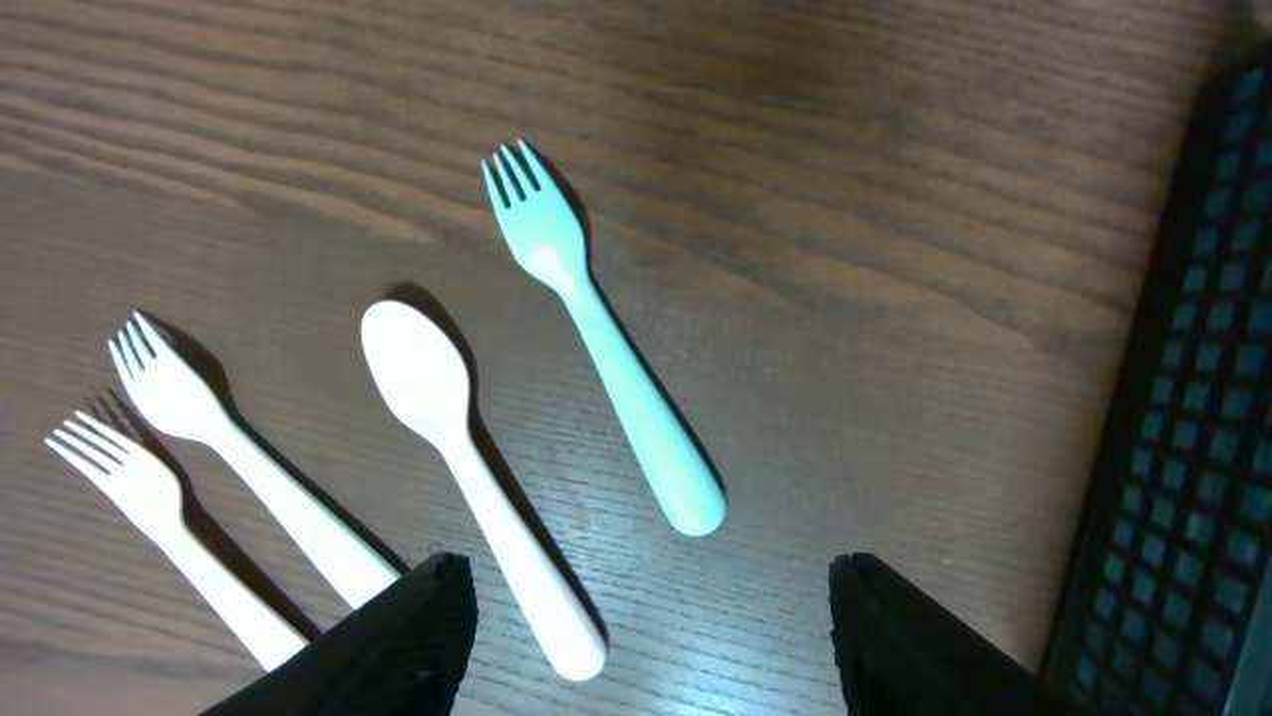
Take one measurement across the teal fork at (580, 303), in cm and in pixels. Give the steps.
Real size ≈ 15.9 cm
Edges: (498, 148), (702, 533)
Size in the image = √((702 − 498)² + (533 − 148)²) = 436 px
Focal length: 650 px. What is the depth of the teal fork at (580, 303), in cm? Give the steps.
Depth = focal length × real size ÷ size in the image = 650 × 15.9 ÷ 436 = 23.7 cm
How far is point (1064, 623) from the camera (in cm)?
23.0
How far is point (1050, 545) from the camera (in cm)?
23.8
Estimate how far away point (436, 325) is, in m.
0.23
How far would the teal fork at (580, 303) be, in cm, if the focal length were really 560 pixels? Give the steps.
Depth = focal length × real size ÷ size in the image = 560 × 15.9 ÷ 436 = 20.4 cm
